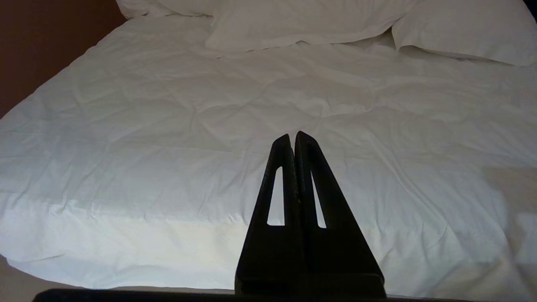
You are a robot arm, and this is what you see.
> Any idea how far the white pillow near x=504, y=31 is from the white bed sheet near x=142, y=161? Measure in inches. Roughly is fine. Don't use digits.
forty-one inches
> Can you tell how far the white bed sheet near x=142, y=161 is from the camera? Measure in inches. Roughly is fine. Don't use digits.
twenty-two inches
